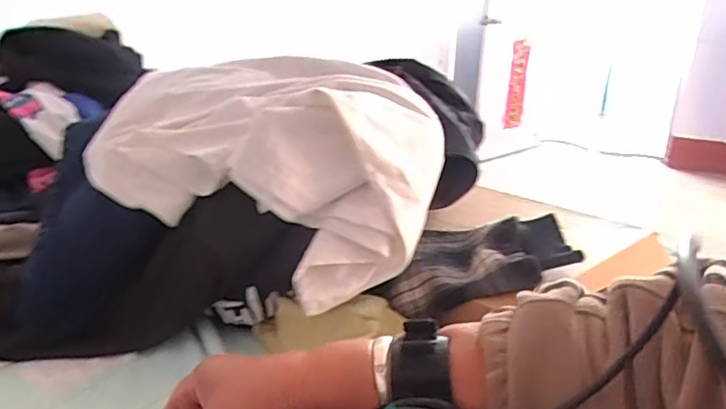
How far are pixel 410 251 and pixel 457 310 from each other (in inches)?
3.11

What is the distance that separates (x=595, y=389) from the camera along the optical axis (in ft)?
0.92

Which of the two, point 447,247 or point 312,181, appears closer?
point 312,181

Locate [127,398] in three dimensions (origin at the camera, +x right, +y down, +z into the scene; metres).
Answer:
(-0.216, 0.177, 0.505)

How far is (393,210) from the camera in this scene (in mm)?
524

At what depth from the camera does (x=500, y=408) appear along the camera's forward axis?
12.06 inches

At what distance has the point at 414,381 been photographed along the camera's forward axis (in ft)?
1.06

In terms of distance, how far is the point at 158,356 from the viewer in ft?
1.86

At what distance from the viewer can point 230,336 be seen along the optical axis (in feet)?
1.94

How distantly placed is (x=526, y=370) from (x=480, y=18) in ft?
8.85

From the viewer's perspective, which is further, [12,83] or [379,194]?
[12,83]

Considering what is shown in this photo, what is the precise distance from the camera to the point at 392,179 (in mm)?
529

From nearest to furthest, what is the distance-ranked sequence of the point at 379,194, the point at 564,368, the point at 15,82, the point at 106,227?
the point at 564,368
the point at 379,194
the point at 106,227
the point at 15,82

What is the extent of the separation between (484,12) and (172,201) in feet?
8.18

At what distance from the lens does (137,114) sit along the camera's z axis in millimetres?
659

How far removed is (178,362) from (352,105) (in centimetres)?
31.0

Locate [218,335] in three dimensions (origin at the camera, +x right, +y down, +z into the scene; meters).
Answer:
(-0.154, 0.139, 0.587)

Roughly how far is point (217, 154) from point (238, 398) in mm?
295

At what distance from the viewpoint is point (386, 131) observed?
0.55 m

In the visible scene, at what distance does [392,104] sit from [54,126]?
596 millimetres

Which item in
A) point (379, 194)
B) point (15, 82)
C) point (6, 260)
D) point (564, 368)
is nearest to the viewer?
point (564, 368)

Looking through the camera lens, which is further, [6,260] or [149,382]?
[6,260]

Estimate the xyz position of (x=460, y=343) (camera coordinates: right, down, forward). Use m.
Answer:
(0.058, 0.083, 0.326)
